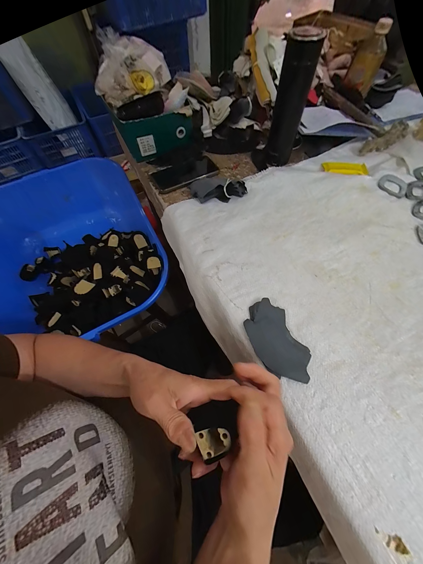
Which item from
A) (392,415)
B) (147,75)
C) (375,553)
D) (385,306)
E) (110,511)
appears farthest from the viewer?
(147,75)

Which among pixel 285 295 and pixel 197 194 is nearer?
pixel 285 295

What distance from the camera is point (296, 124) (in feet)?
1.57

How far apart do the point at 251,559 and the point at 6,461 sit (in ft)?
0.65

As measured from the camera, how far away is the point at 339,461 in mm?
264

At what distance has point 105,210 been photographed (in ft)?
2.57

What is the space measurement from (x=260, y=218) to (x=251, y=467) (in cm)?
42.1

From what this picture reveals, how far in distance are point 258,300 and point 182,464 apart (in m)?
0.28

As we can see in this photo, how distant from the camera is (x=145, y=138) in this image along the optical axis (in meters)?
0.52

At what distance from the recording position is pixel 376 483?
25.3 centimetres

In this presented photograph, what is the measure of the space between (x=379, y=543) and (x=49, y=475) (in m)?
0.35

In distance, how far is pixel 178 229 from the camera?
457 millimetres

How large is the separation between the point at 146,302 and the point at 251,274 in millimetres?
244

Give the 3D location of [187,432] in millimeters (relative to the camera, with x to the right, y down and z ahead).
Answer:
(-20, 127, 174)

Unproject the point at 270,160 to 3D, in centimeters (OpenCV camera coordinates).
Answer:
(15.7, -32.0, 54.3)

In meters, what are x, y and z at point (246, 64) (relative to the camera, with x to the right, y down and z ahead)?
(0.103, -0.644, 0.609)

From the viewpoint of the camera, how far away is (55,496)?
16.4 centimetres

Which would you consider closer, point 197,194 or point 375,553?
point 375,553

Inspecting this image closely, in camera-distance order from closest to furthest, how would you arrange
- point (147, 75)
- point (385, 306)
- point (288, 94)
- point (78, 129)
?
point (385, 306)
point (288, 94)
point (147, 75)
point (78, 129)

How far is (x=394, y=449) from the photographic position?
269mm

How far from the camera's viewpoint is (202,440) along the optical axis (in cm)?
17.9

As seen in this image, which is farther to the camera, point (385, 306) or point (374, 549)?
point (385, 306)

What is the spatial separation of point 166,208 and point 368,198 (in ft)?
1.51
